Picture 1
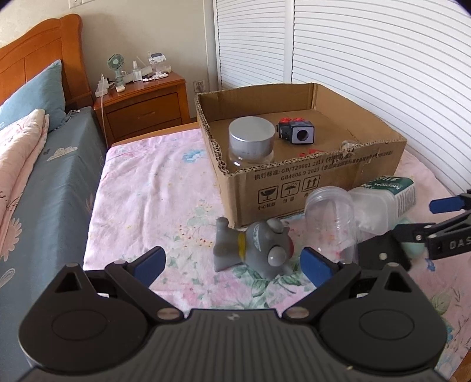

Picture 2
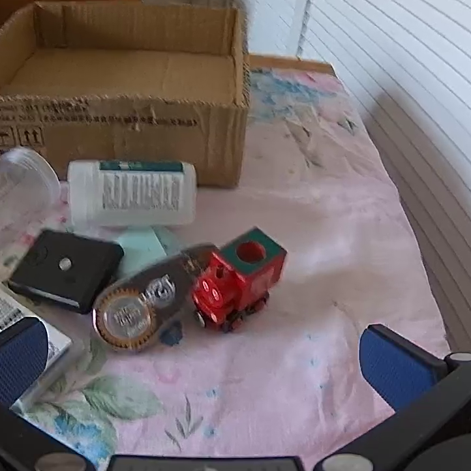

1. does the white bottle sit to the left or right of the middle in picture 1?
Right
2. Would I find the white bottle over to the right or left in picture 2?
Left
